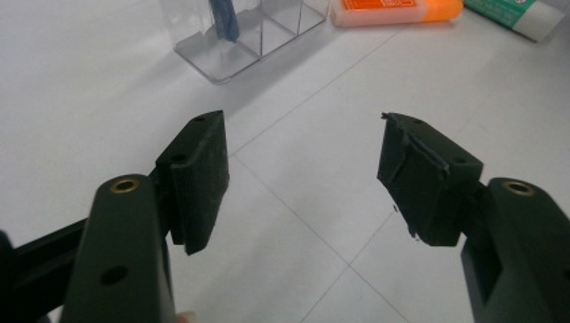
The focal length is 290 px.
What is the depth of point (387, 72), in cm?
23.0
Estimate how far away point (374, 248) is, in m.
0.156
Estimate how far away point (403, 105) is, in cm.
21.2
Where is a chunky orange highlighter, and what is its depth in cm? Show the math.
Pixel: (347, 16)
Edge pixels: (331, 13), (459, 13)
Apparent size = 459 - 331 = 128 px
Actual size: about 11.5 cm
Depth = focal length * actual size / apparent size = 290 * 11.5 / 128 = 26.1 cm
